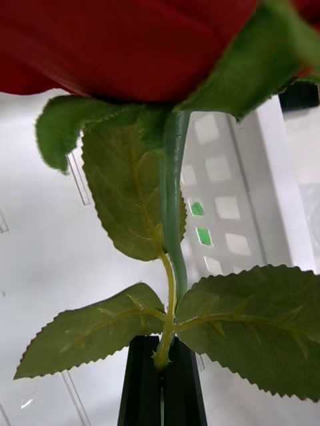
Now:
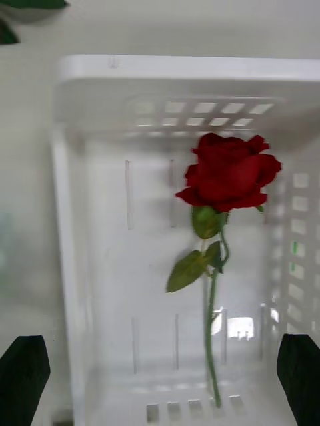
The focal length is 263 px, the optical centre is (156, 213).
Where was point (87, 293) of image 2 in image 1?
out of view
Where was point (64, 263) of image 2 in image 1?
out of view
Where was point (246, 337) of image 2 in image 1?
hidden
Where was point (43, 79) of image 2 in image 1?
out of view
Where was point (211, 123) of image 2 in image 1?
out of view
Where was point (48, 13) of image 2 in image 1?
out of view
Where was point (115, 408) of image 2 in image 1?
out of view
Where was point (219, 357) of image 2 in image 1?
hidden
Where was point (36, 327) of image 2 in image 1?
out of view
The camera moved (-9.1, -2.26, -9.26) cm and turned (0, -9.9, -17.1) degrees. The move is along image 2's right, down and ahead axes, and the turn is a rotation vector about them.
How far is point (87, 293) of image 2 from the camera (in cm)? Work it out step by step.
In image 1: out of view, so can't triangulate
Depth by eye ≈ 29.3 cm
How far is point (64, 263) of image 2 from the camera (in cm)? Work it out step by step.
In image 1: out of view, so can't triangulate
Depth by eye ≈ 25.7 cm
